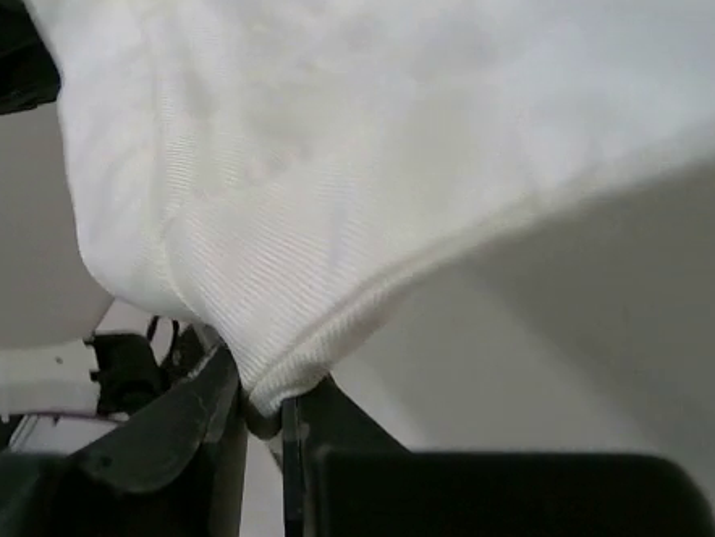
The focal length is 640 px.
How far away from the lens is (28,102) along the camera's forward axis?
35.8 cm

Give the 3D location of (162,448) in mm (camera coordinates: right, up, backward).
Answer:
(-24, -22, -76)

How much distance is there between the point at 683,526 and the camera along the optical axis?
0.034 meters

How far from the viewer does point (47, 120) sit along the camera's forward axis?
767 millimetres

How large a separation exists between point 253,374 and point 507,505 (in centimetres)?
7.5

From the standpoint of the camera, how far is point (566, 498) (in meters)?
0.034

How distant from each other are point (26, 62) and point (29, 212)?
549 mm

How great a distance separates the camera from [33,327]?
927 millimetres

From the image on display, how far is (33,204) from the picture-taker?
820 millimetres

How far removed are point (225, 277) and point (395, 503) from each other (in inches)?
3.33

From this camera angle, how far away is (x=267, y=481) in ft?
2.071

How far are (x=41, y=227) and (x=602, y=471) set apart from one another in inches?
36.59

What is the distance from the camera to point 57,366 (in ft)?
2.094

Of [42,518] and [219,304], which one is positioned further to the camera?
[219,304]

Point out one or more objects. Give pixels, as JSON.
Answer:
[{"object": "clothing", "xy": [426, 88]}]

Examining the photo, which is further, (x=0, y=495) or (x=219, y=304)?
(x=219, y=304)

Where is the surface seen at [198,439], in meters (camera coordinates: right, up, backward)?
(-0.021, -0.022, -0.081)
